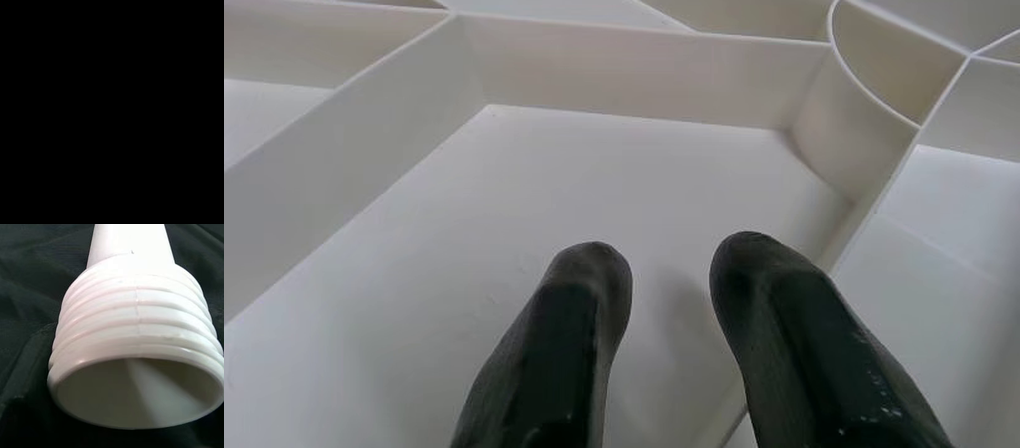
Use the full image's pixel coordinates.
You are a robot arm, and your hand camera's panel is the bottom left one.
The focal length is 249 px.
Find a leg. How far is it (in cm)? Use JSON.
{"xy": [135, 284], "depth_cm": 6.3}
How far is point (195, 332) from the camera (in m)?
0.06
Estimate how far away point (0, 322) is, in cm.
10.1
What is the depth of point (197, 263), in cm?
13.3
